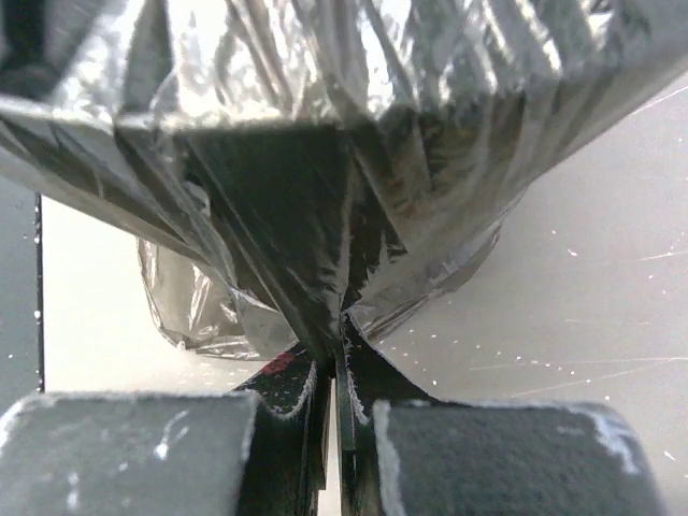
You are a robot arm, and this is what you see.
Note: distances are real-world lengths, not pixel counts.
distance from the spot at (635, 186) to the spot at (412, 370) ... 0.202 m
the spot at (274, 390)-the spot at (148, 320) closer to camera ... the spot at (274, 390)
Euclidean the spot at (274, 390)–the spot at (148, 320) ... 0.246 m
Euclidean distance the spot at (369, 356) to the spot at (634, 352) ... 0.264 m
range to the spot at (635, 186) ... 0.291 m
